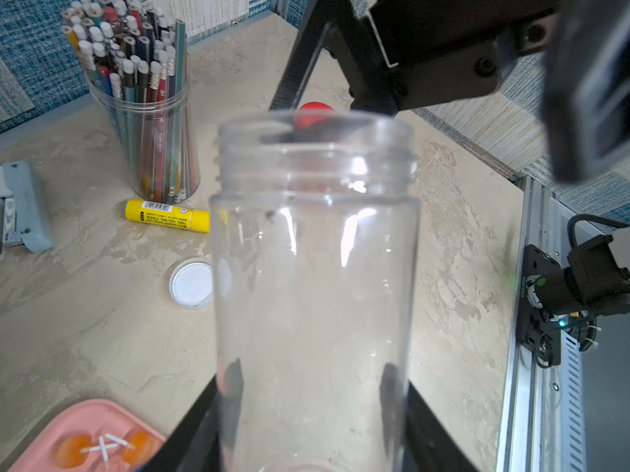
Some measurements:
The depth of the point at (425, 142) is 563 millimetres.
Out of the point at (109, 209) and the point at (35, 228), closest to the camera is the point at (35, 228).
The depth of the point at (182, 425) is 69 millimetres.
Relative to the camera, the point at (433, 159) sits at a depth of 546 millimetres.
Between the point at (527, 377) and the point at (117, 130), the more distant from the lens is the point at (527, 377).
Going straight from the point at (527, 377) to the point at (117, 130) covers 591 millimetres.
